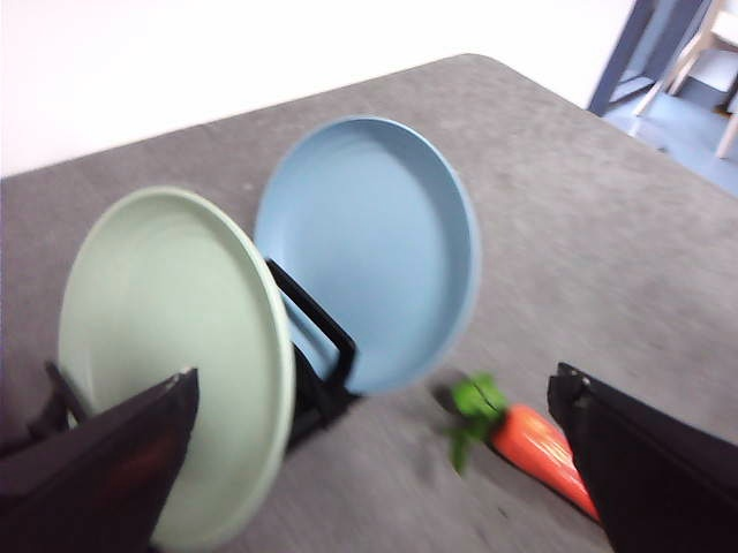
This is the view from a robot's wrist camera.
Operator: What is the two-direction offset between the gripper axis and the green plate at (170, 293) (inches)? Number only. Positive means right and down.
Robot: -5.2, 2.2
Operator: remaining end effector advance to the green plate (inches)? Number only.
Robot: 7.7
